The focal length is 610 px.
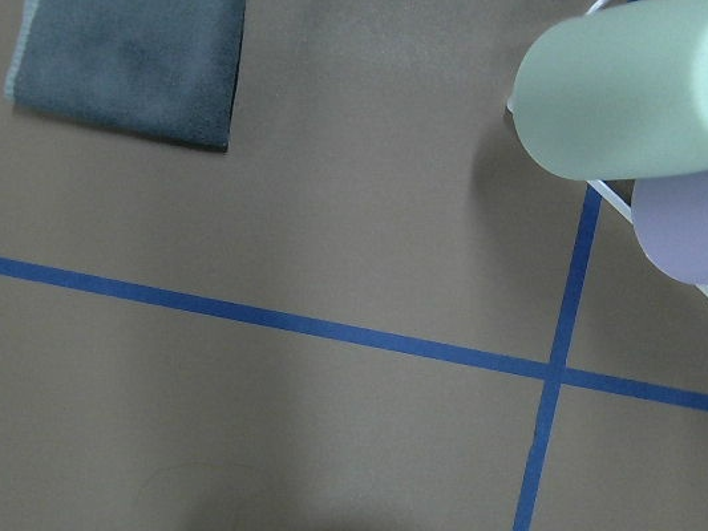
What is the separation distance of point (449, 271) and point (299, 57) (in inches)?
5.95

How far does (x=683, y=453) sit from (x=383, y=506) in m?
0.18

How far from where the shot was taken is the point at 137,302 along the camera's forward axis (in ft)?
1.18

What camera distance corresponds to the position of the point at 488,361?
14.24 inches

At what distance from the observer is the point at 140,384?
1.182 feet

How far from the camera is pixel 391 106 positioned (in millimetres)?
355

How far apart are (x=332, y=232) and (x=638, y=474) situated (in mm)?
232

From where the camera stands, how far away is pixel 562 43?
0.27 m

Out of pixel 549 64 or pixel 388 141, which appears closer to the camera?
pixel 549 64

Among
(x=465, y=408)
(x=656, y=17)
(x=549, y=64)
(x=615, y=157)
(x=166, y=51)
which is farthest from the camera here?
(x=465, y=408)

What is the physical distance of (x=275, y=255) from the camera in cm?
35.8

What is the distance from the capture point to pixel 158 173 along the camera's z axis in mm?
355

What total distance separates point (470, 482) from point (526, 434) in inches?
1.72

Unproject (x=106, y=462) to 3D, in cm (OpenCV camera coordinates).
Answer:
(-14.6, 11.6, 36.2)

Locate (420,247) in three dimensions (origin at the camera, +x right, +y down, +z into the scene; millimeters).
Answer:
(39, -10, 359)

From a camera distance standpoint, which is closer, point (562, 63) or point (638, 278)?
point (562, 63)

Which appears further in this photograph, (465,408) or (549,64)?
(465,408)

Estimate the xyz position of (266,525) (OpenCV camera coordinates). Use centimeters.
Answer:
(-5.2, 15.4, 36.5)

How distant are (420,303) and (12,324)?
23.8 cm

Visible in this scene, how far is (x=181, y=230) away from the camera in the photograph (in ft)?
1.17

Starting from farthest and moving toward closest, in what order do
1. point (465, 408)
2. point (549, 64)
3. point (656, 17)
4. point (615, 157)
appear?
1. point (465, 408)
2. point (549, 64)
3. point (615, 157)
4. point (656, 17)

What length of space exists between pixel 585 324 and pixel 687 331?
0.06 m

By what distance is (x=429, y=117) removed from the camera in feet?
1.17
